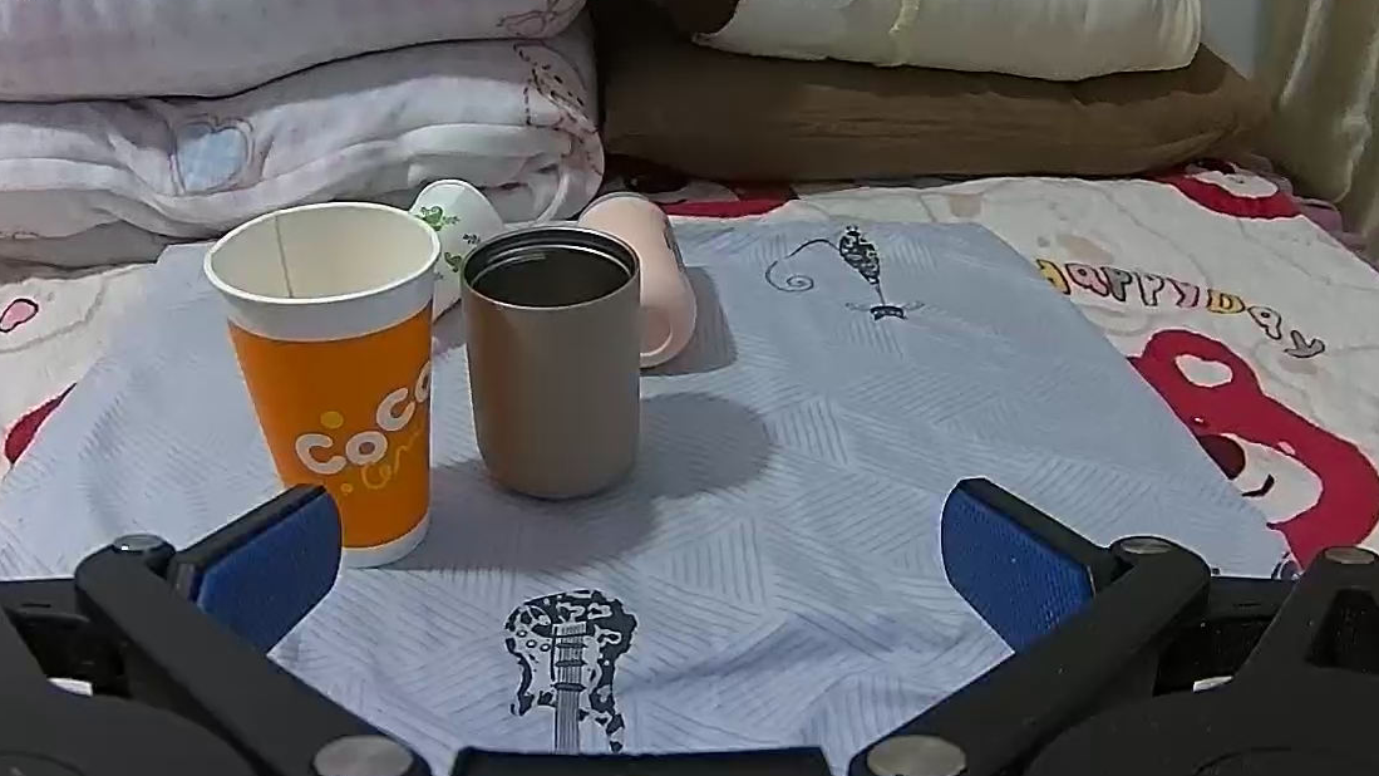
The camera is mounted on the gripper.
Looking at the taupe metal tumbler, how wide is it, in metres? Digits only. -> 0.069
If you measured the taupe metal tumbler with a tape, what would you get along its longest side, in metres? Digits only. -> 0.119
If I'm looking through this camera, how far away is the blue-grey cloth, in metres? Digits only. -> 0.356
